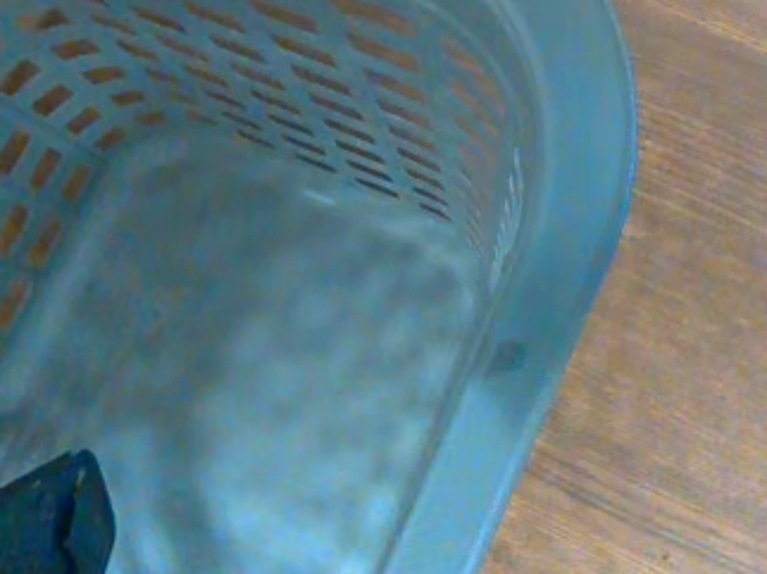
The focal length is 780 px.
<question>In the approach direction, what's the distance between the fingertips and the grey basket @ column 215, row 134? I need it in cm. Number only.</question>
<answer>33</answer>
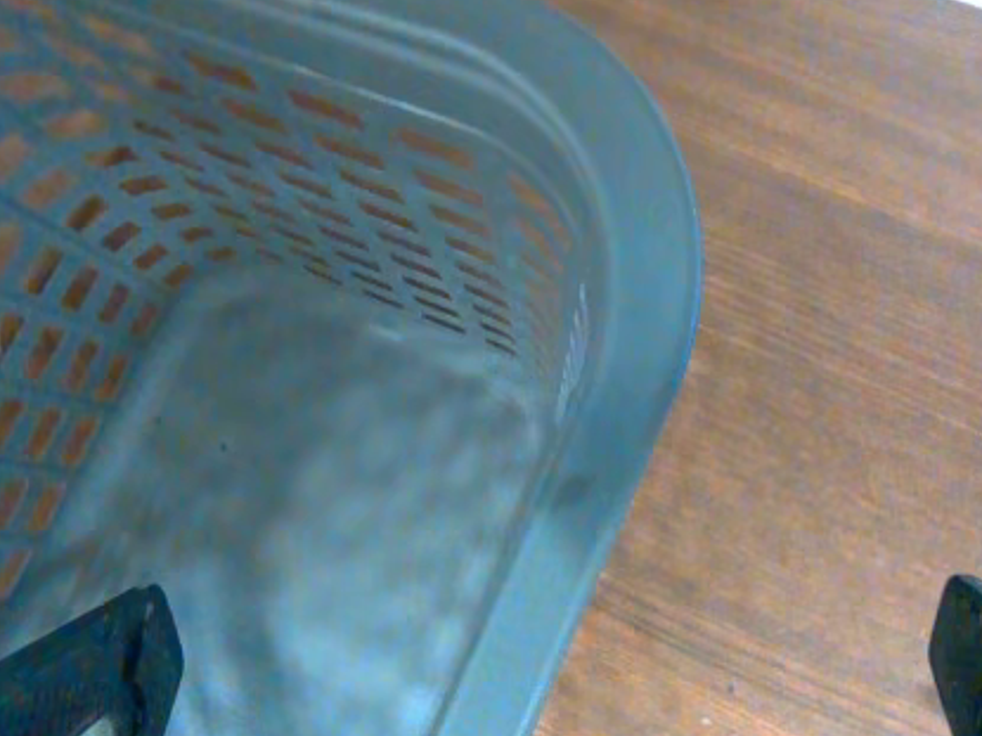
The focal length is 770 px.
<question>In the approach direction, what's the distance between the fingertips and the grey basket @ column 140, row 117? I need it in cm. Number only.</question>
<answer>23</answer>
